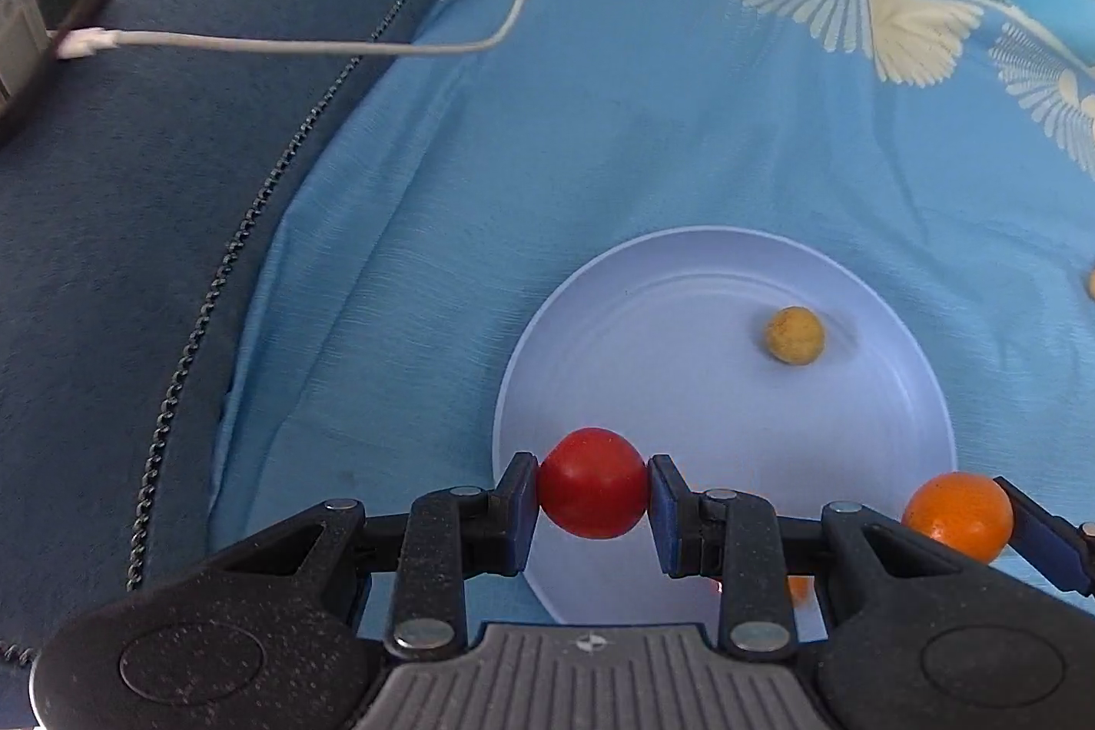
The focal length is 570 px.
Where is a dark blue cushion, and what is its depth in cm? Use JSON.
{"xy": [151, 216], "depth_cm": 15.6}
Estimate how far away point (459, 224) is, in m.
0.268
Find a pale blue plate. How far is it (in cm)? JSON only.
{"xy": [674, 293], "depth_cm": 25.0}
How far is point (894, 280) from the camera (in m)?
0.281
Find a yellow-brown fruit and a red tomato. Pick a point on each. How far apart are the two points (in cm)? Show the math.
Yellow-brown fruit: at (794, 335), depth ≈ 23.9 cm
Red tomato: at (591, 482), depth ≈ 13.4 cm
Difference across the image ≈ 9.4 cm
Depth difference = 23.9 - 13.4 = 10.5 cm
Distance = sqrt(difference across the image^2 + depth difference^2) = sqrt(9.4^2 + 10.5^2) = 14.1 cm
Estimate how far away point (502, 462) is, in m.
0.197
